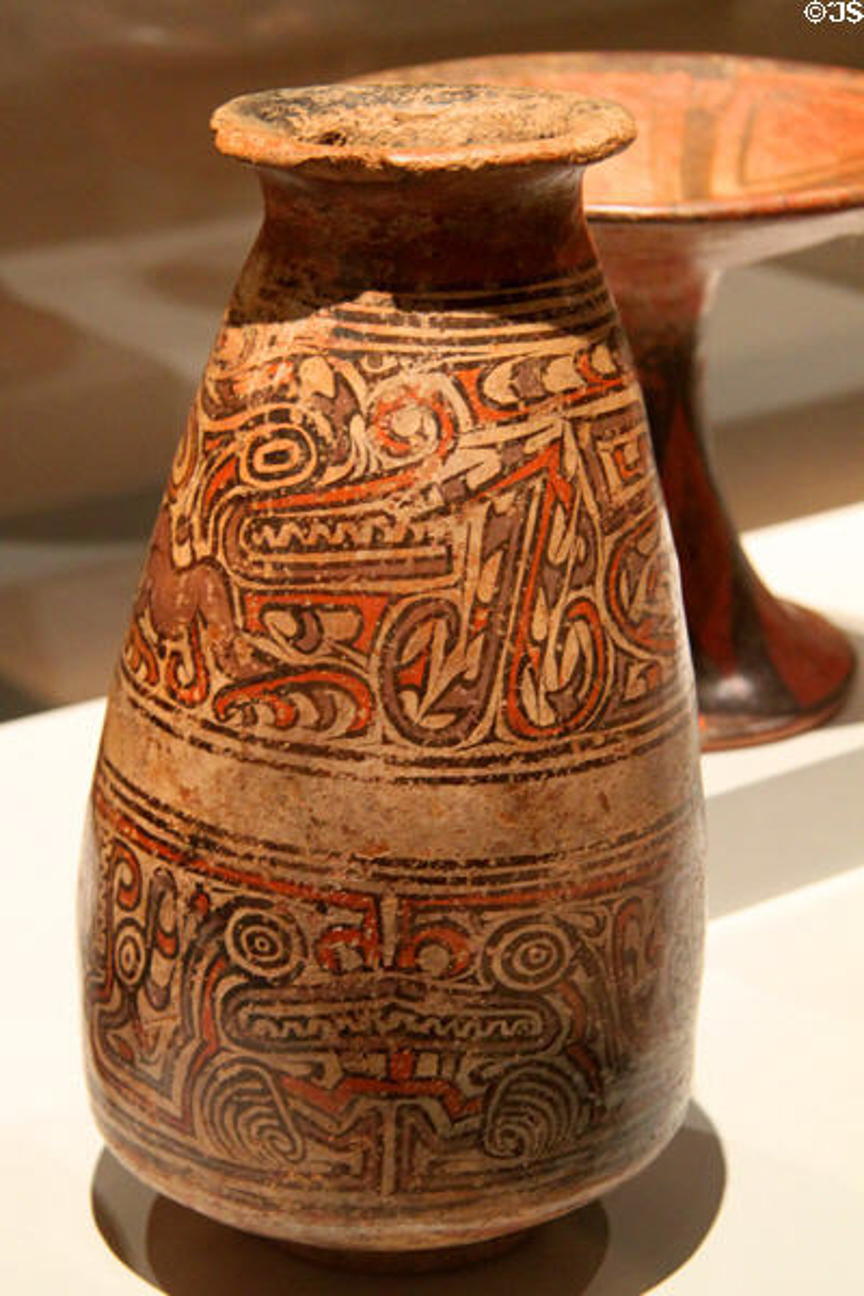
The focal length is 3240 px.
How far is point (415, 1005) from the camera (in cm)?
70.8
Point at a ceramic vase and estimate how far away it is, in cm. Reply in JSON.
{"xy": [400, 709], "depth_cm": 69.3}
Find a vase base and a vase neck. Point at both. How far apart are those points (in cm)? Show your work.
Vase base: pixel (409, 1256), depth ~ 77.8 cm
Vase neck: pixel (426, 230), depth ~ 68.8 cm
Gap across the image ~ 23.5 cm
Depth gap = 77.8 - 68.8 = 9.0 cm
Total distance = sqrt(gap across the image**2 + depth gap**2) = sqrt(23.5**2 + 9.0**2) = 25.2 cm
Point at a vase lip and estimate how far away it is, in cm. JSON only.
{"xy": [417, 130], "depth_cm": 71.9}
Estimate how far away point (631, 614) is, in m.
0.72
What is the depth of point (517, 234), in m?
0.70
